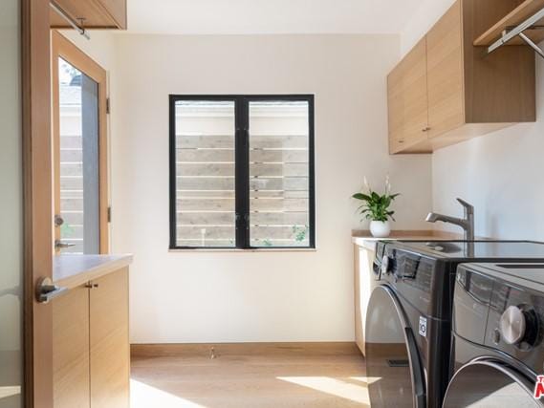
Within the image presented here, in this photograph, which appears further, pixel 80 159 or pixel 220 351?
pixel 220 351

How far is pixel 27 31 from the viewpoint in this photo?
3.09 feet

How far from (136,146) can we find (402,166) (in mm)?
2026

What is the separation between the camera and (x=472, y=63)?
66.9 inches

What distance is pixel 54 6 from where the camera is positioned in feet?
4.52

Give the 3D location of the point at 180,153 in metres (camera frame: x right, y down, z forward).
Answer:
(-0.71, -0.39, 2.98)

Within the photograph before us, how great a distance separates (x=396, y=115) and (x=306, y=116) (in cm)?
68

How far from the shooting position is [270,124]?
2996 mm

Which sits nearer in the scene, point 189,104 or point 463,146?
point 463,146

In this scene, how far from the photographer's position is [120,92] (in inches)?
115

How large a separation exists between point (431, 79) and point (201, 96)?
1.67m

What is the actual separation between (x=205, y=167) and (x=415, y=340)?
2.20 meters

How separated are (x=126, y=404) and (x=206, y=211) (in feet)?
4.97

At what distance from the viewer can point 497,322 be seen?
72cm

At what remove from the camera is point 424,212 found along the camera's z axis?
2.90 meters

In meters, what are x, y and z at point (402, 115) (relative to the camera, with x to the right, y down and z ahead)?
(0.87, -0.59, 2.55)

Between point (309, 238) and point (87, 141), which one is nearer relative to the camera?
point (87, 141)

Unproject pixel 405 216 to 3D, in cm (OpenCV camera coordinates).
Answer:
(102, 9, 292)

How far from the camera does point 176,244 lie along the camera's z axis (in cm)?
296

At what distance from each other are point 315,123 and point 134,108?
1.38 meters

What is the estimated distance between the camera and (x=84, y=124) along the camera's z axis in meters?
2.43
